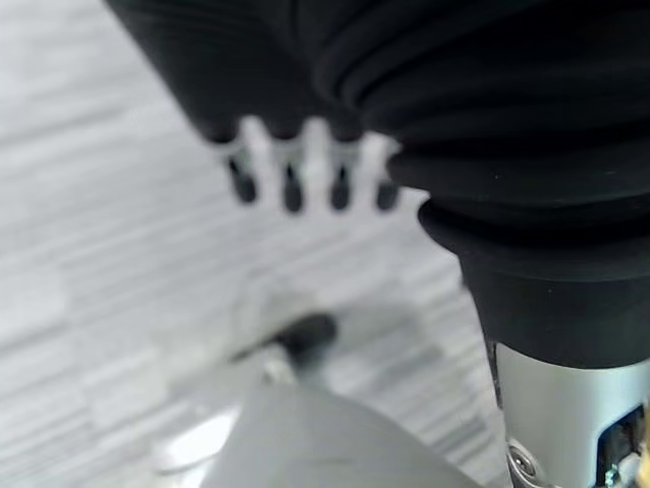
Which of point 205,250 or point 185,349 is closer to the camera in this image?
point 185,349

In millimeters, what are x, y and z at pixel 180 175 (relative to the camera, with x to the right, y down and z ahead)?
(-267, -126, 609)

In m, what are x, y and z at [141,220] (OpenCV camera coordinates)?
(-0.318, -0.040, 0.566)

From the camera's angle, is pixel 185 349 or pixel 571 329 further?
pixel 185 349

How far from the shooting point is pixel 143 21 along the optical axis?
7.7cm

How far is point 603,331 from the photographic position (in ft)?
0.259

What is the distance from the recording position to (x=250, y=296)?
53.5 cm

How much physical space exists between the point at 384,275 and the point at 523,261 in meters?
0.510

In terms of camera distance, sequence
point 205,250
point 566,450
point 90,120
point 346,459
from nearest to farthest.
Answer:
point 566,450 < point 346,459 < point 205,250 < point 90,120

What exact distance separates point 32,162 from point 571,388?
0.789m

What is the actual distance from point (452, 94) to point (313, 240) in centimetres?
52.7

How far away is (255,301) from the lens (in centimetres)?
53.4

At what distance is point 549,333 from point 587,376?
0.058 feet

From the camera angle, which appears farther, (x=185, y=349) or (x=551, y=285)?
(x=185, y=349)

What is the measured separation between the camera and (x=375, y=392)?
1.644 feet

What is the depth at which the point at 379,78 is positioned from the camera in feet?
0.235

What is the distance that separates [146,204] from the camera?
578 millimetres

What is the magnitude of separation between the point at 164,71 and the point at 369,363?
506 millimetres

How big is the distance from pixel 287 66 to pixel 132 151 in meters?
0.644

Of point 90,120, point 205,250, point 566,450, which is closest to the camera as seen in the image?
point 566,450

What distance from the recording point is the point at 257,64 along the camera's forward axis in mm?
88

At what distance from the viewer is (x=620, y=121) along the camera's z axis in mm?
55

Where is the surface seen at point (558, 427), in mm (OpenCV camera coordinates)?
(75, 59, 98)
